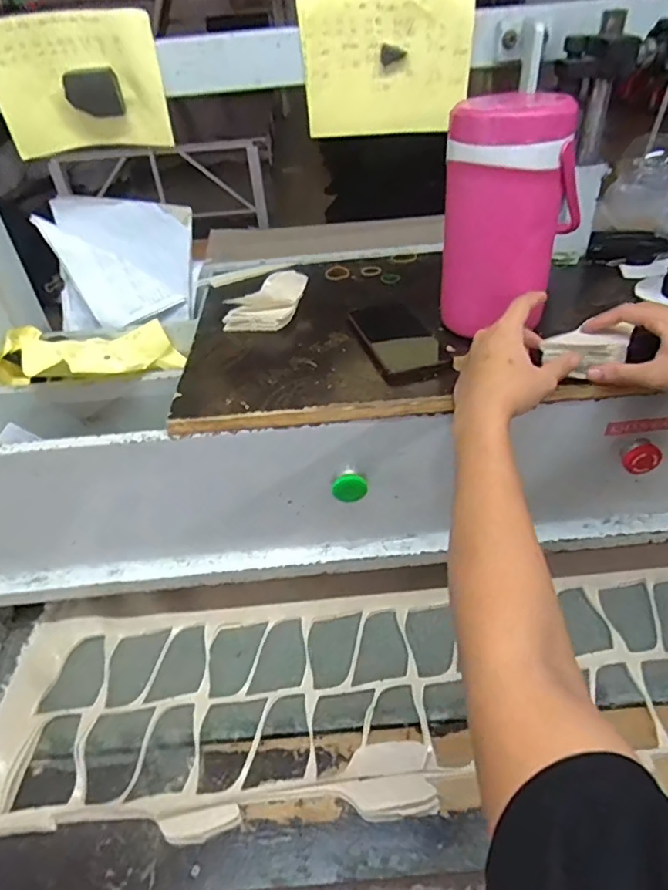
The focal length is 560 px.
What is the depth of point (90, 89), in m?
0.71
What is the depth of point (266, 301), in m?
0.71
